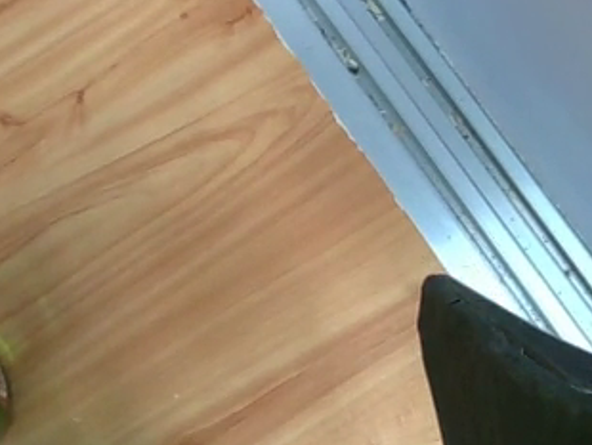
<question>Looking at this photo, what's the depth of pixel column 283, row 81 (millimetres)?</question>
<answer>367mm</answer>
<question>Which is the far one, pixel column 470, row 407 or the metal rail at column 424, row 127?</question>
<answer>the metal rail at column 424, row 127</answer>
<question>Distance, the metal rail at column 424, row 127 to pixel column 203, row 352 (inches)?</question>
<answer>6.5in</answer>
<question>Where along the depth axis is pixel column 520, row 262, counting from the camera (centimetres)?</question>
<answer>38.9cm</answer>
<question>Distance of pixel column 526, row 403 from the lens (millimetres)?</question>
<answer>102mm</answer>
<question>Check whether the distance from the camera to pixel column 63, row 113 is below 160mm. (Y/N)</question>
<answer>N</answer>
